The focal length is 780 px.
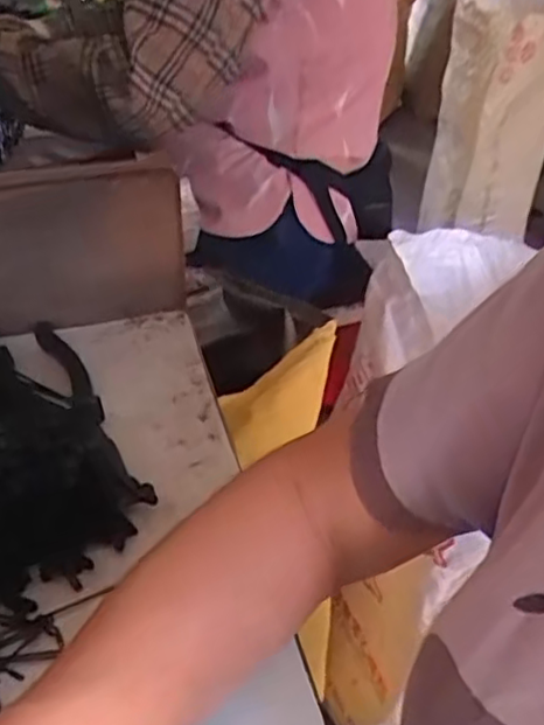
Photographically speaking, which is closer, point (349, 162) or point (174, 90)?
point (174, 90)

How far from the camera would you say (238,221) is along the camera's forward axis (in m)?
0.938

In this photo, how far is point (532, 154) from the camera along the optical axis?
170.5 cm

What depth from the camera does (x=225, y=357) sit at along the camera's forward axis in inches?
35.05

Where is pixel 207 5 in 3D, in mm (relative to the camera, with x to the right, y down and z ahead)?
(-60, -331, 726)

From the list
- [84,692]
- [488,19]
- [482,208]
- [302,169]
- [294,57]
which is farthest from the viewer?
[482,208]

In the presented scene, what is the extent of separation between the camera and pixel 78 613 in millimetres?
385

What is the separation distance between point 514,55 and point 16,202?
1325 millimetres

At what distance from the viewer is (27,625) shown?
374 mm

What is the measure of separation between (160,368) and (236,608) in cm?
26.1

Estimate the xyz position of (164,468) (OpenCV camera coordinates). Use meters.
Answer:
(-0.064, 0.063, 0.456)

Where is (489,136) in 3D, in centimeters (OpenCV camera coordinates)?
(45.4, -47.2, 164.1)

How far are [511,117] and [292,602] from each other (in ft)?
4.997

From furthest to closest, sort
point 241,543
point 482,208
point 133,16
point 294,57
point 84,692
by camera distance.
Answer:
point 482,208
point 294,57
point 133,16
point 241,543
point 84,692

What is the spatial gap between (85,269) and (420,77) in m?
2.194

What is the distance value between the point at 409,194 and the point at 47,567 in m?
2.212

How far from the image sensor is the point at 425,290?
0.970 meters

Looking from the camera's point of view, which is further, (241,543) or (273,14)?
(273,14)

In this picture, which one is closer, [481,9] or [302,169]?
[302,169]

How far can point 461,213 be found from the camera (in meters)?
1.769

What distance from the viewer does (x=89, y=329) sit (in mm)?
570

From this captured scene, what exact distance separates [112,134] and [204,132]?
0.108 m

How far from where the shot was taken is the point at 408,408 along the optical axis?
298mm
